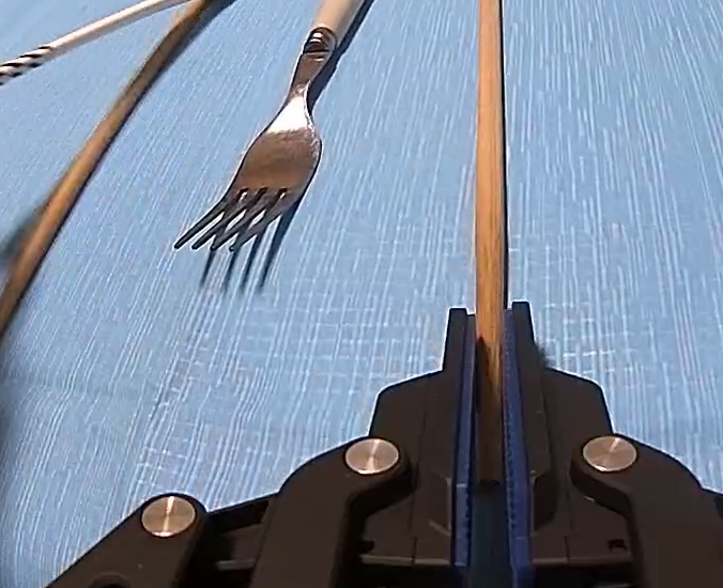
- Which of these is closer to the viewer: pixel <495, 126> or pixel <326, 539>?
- Pixel <326, 539> is the nearer one.
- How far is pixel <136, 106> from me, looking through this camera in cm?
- Pixel <136, 106> sits about 23.7 centimetres away.
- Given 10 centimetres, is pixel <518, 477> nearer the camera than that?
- yes
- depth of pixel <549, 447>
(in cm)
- Roughly 8.6 centimetres from the viewpoint.
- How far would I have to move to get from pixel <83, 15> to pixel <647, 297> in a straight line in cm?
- About 32.8 centimetres, straight-line.
